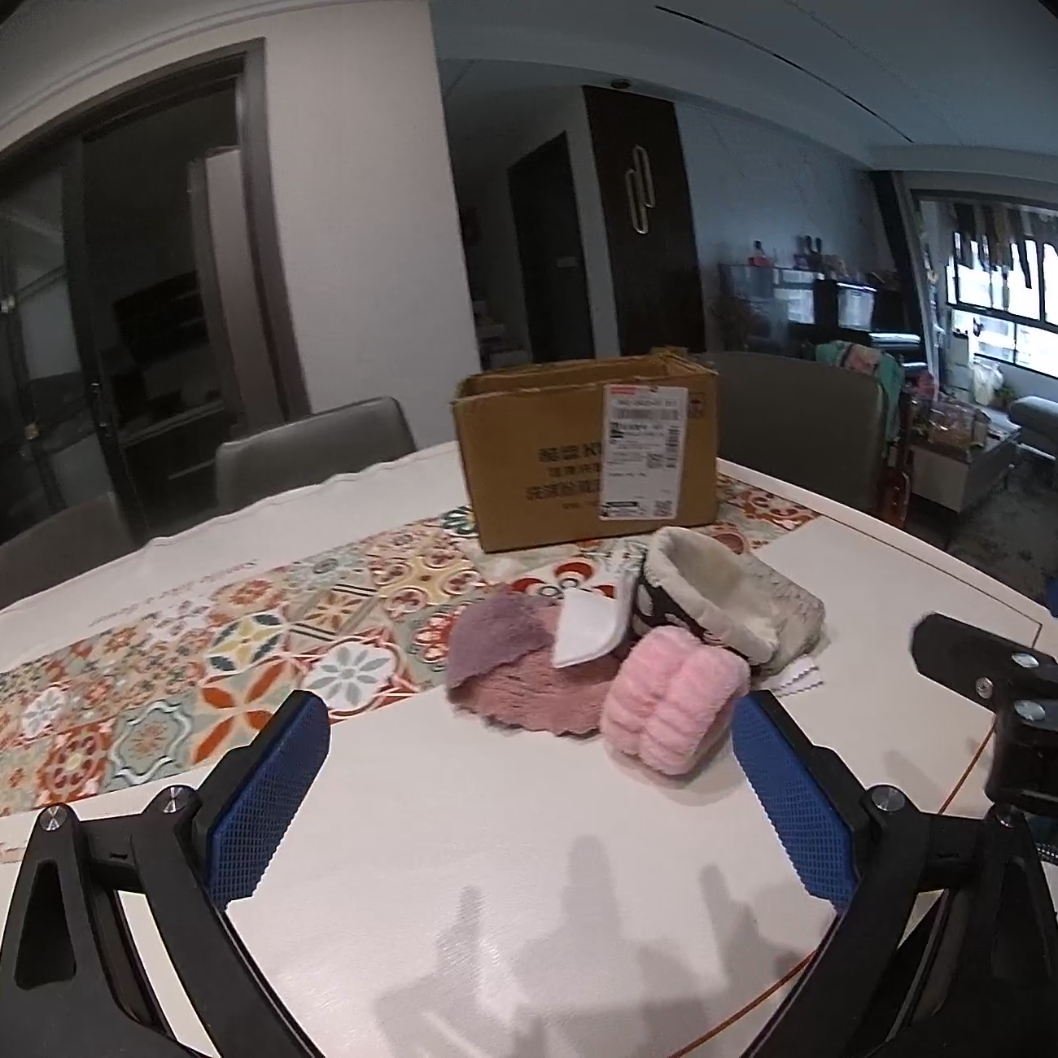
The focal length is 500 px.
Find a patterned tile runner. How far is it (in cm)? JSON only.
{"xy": [211, 642], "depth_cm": 40.0}
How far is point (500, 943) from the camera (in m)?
0.17
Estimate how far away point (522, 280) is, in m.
3.43
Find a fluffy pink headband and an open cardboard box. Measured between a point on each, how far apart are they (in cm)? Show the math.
Fluffy pink headband: at (671, 699), depth ≈ 21.7 cm
Open cardboard box: at (589, 452), depth ≈ 43.2 cm
Gap in the image plane ≈ 15.6 cm
Depth gap = 43.2 - 21.7 = 21.5 cm
Distance = √(gap in the image plane² + depth gap²) = √(15.6² + 21.5²) = 26.6 cm
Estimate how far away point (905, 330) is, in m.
3.37
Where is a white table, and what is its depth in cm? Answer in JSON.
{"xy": [522, 878], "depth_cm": 19.9}
